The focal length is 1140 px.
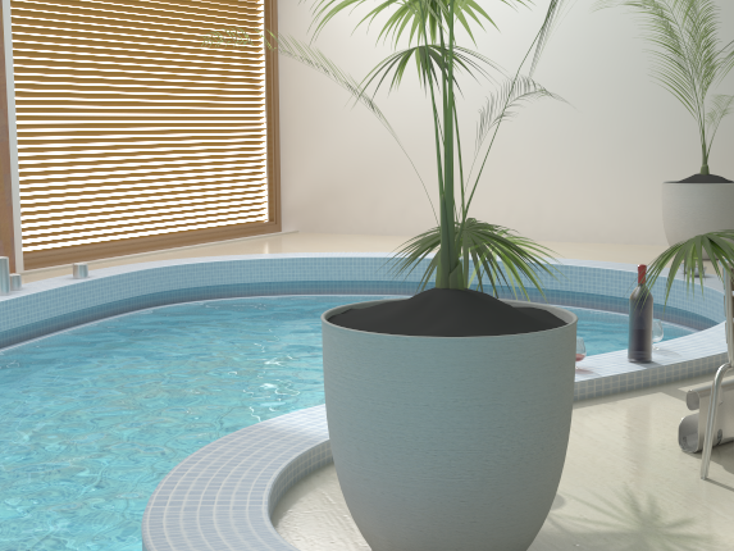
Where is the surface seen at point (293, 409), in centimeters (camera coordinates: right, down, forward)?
(-37, 68, 573)

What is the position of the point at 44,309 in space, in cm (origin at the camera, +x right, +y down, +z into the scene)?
(-224, 24, 773)

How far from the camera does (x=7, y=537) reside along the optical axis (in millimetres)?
3866

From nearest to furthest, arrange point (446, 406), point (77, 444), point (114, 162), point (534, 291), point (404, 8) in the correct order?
point (446, 406)
point (404, 8)
point (77, 444)
point (534, 291)
point (114, 162)

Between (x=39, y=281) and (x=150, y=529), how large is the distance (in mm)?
5571

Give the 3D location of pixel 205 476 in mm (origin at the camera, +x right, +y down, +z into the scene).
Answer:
(-499, 621, 3476)

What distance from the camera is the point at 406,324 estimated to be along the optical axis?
115 inches

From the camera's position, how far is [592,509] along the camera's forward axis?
3.44 meters

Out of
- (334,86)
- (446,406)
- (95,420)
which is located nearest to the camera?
(446,406)

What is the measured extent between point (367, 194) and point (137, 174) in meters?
2.64

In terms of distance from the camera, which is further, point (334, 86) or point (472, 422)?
point (334, 86)

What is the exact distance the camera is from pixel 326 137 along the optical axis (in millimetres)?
12681

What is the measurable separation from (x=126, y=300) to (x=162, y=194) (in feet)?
9.40

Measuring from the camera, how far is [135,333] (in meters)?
7.92

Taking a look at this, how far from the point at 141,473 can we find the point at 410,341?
2.28 meters

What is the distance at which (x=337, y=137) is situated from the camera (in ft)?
41.4

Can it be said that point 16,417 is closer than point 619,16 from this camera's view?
Yes

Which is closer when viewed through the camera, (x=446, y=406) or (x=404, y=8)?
(x=446, y=406)

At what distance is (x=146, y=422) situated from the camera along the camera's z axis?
5463 mm

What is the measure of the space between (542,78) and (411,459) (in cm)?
915

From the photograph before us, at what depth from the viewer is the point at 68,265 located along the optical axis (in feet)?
31.8

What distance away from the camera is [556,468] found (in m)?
2.90

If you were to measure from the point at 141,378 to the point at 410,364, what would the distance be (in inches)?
158
